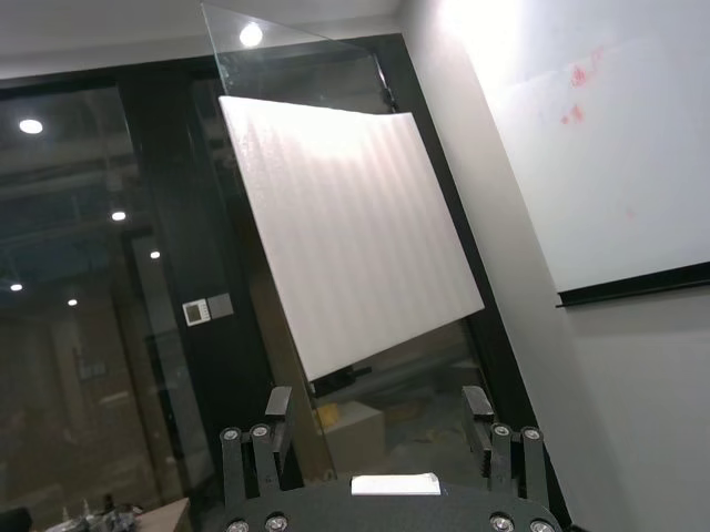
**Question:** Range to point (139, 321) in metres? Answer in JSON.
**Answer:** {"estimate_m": 1.68}

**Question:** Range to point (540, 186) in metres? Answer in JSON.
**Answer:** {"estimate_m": 1.59}

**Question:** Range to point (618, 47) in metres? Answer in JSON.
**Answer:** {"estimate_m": 1.20}

